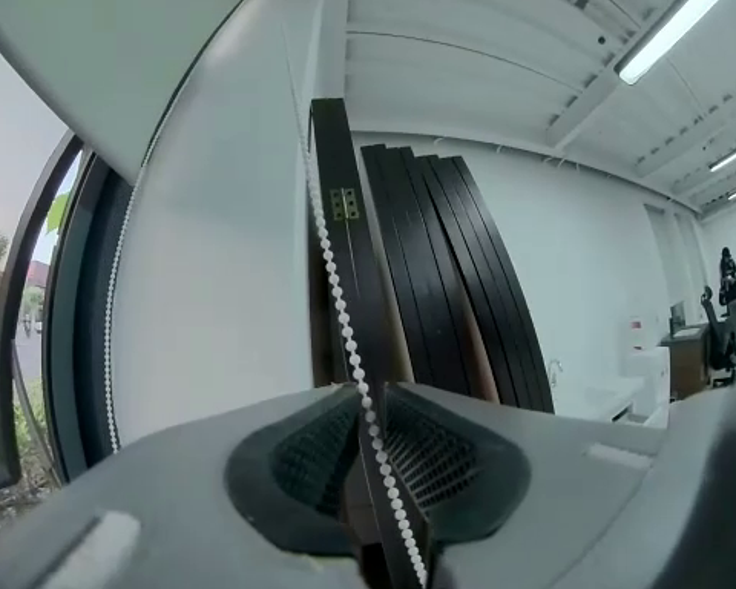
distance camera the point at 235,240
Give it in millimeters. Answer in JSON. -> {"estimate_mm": 235}
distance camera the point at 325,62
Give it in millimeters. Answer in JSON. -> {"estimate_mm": 879}
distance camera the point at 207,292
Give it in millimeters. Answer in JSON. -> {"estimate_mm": 226}
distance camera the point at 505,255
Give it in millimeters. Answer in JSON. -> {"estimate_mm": 453}
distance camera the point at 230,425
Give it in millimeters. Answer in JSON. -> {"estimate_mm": 65}
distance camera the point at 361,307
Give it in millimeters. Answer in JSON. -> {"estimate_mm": 284}
